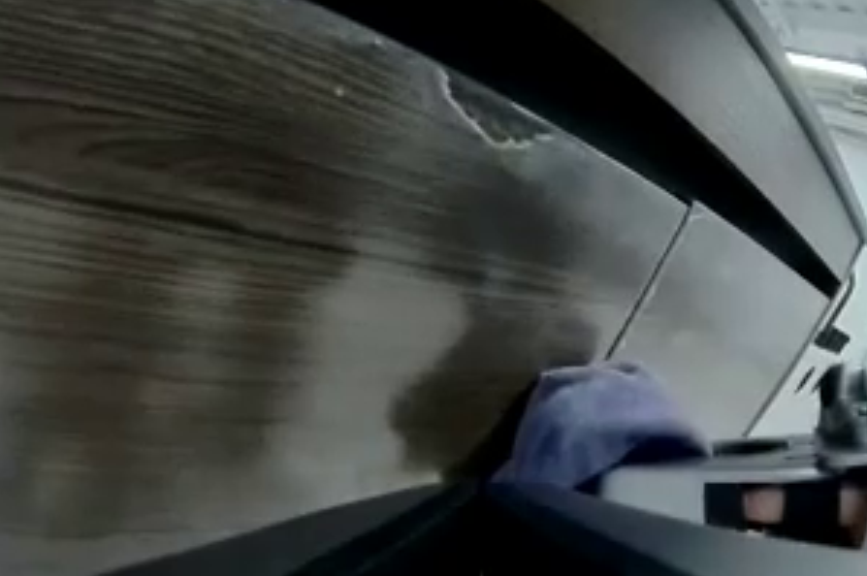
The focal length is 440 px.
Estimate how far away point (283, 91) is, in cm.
9.9
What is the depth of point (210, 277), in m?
0.110
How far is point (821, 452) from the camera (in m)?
0.139
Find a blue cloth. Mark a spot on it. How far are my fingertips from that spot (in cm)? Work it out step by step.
Where the fingertips would meet: at (493, 474), depth ≈ 11.0 cm
Blue cloth: at (603, 414), depth ≈ 17.0 cm
Ahead = object depth − fingertip depth = 17.0 − 11.0 = 6.0 cm
Right of the fingertips ≈ 4.9 cm
Down from the fingertips ≈ 0.5 cm
Total distance = √(ahead² + right² + down²) = √(6.0² + 4.9² + 0.5²) = 7.8 cm
